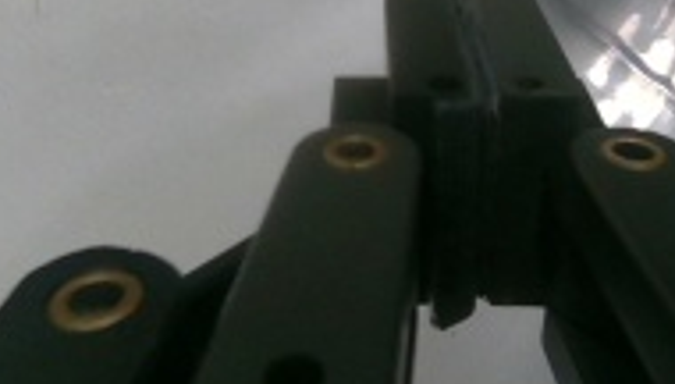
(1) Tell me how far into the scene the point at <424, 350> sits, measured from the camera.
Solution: Approximately 13.5cm.
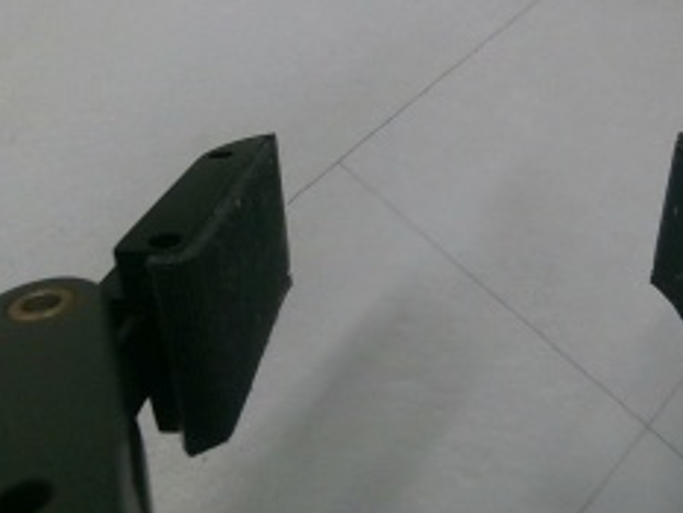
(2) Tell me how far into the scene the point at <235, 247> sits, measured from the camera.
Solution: Approximately 9.0cm.
